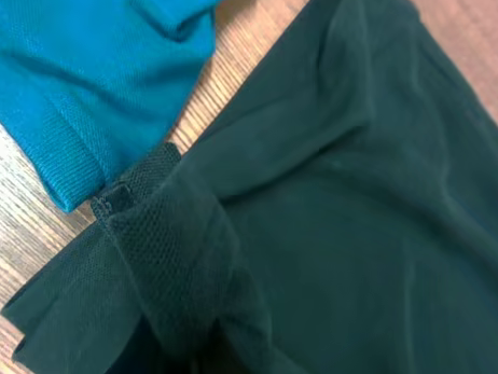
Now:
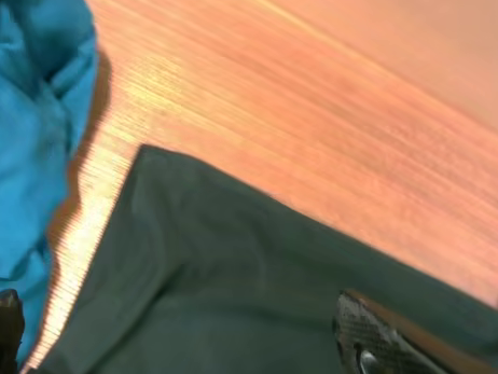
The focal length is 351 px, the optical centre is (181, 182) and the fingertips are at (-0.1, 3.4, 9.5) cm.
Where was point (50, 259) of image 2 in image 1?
[214, 39]
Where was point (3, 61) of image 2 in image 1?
out of view
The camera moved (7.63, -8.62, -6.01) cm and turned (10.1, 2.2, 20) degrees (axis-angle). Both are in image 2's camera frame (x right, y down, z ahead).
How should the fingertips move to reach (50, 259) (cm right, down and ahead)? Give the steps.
In image 1: (214, 39)
Lens distortion: small
Without the rotation = (214, 39) rotated by (-10.1, -2.2, -20) degrees = (162, 106)
Shift in y = 106 - 259 = -153 px
Pixels from centre = 106 - 182 = -76 px
Depth = (focal length * move down - pixels from centre * move ahead) / shift = (351 * (-8.62) - (-76) * (-6.01)) / (-153) = (-3025.62 - 456.76) / (-153) = -3482.38 / (-153) = 22.8 cm
Right of the camera = (x - centre x) * depth / focal length = (50 - 181) * 22.8 / 351 = -8.5 cm
Down from the camera = (y - centre y) * depth / focal length = (259 - 182) * 22.8 / 351 = 5.0 cm
From the fingertips = (right, down, depth) - fingertips = (-8.5, 5.0, 22.8) - (-0.1, 3.4, 9.5) = (-8.4, 1.6, 13.3) cm
If I closed now, would that point be between the fingertips? no
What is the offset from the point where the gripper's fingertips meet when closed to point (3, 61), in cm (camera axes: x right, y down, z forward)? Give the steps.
In image 1: out of view, so can't triangulate
Estimated depth: about 20.8 cm
Right of the camera: about -10.7 cm
Down from the camera: about -7.2 cm
From the fingertips = (right, down, depth) - fingertips = (-10.7, -7.2, 20.8) - (-0.1, 3.4, 9.5) = (-10.6, -10.6, 11.3) cm
If I closed now, would that point be between the fingertips? no
